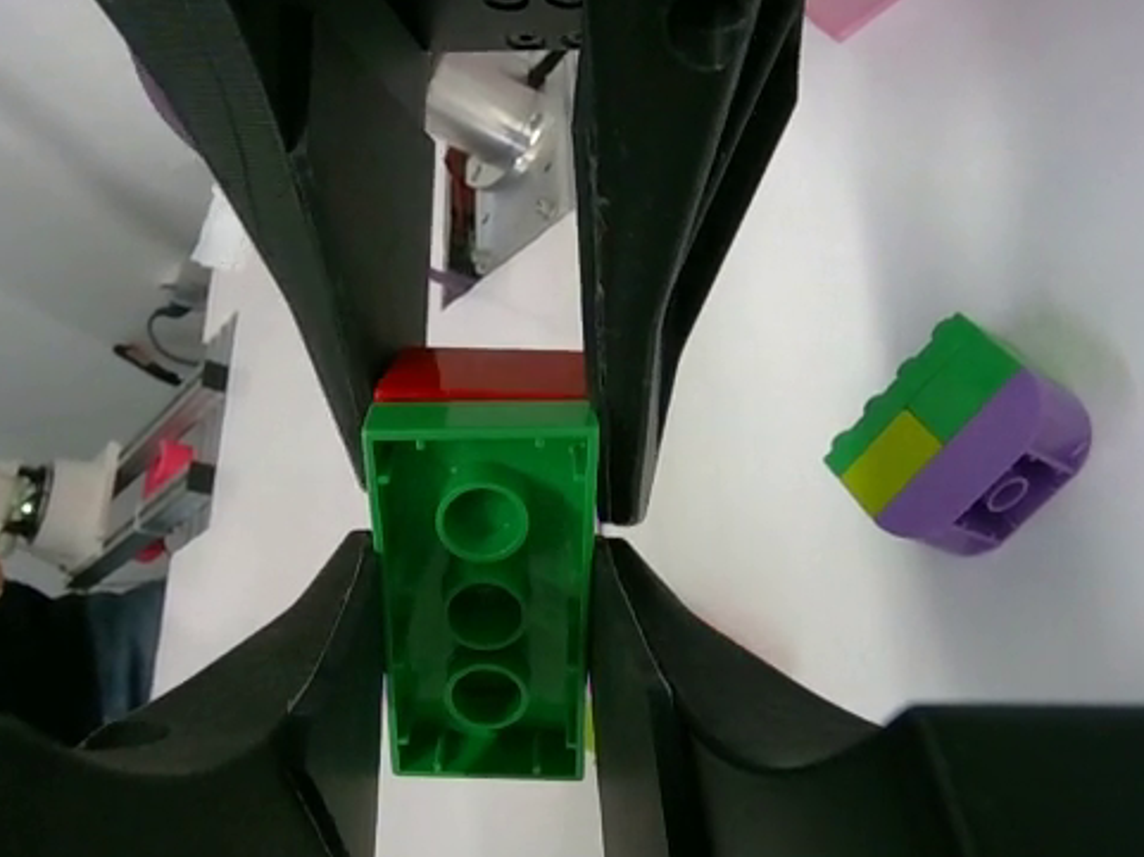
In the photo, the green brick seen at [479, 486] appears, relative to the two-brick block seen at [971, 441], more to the left.
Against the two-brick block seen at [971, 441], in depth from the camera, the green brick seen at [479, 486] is closer.
